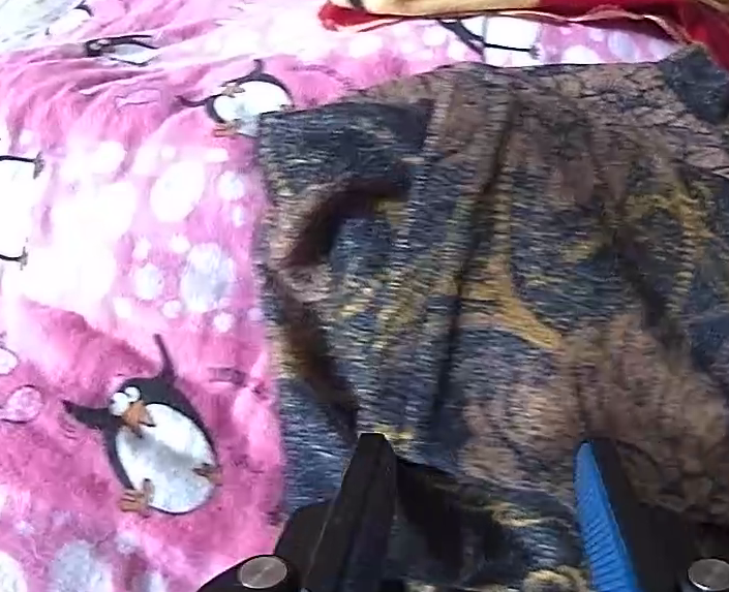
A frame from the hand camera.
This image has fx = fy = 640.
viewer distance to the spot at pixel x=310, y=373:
18 centimeters
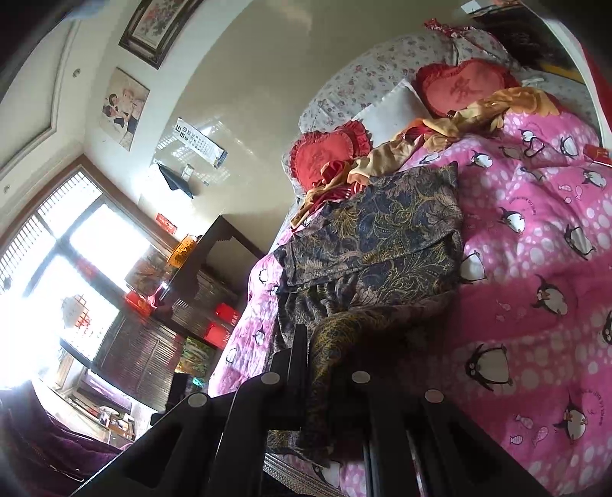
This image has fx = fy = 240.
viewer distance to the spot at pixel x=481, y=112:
34 centimeters
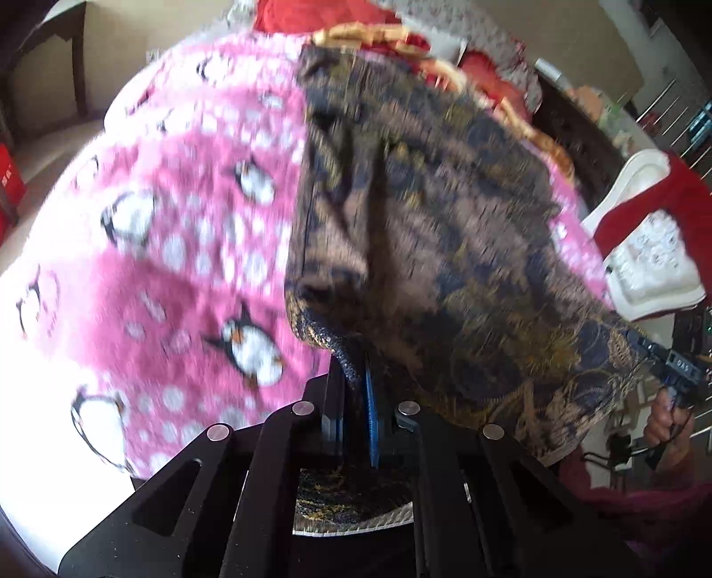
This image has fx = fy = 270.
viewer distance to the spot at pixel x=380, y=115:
27 centimeters
